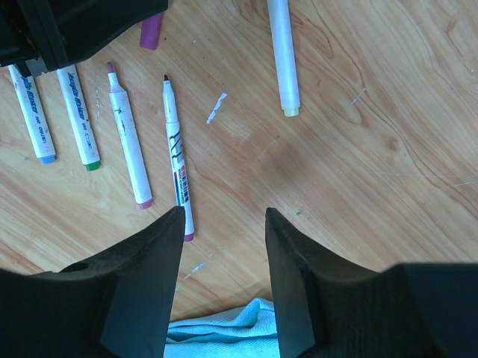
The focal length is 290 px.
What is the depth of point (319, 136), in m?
0.219
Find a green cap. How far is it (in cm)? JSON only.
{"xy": [90, 167], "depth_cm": 22.4}
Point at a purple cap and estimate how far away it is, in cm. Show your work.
Position in the image: (151, 25)
Opposite edges: (141, 29), (159, 31)
Size in the image = sqrt((159 - 141)^2 + (31 - 29)^2) = 18 px
Actual size: about 1.3 cm
Depth = focal length * actual size / size in the image = 290 * 1.3 / 18 = 20.9 cm
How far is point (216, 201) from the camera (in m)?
0.241
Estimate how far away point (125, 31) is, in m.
0.201
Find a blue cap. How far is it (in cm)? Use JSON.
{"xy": [48, 159], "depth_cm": 22.6}
